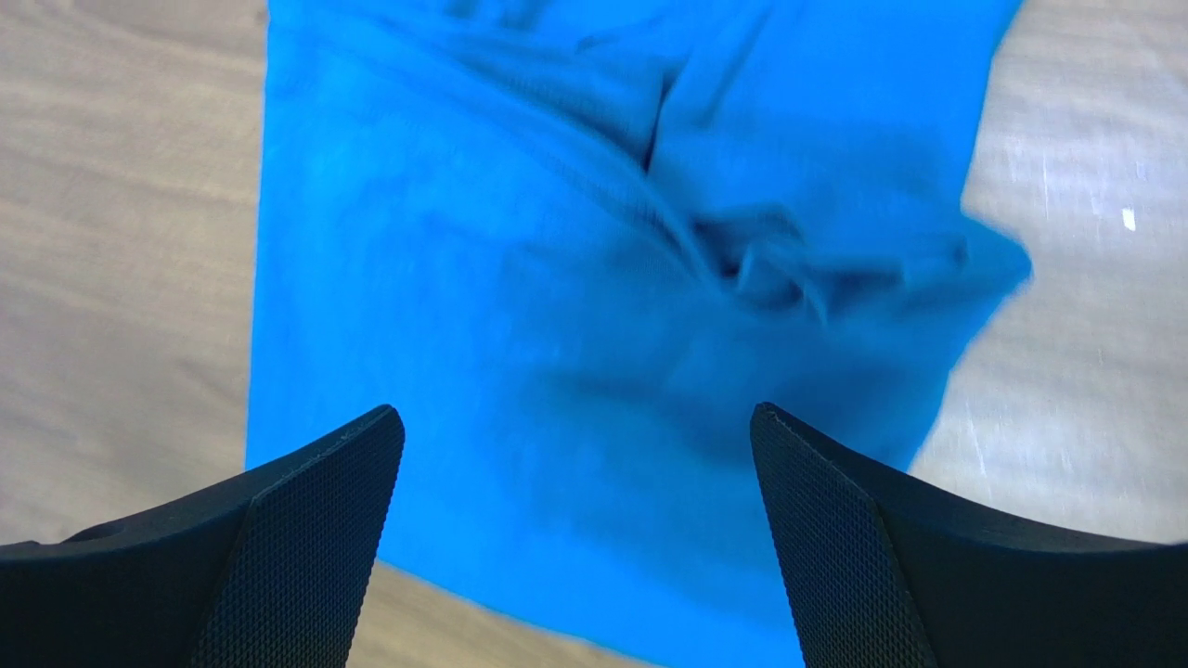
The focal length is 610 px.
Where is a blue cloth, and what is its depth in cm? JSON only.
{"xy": [616, 230], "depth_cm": 17.3}
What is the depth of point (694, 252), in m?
0.160
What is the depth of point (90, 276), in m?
0.281
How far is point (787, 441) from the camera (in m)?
0.122
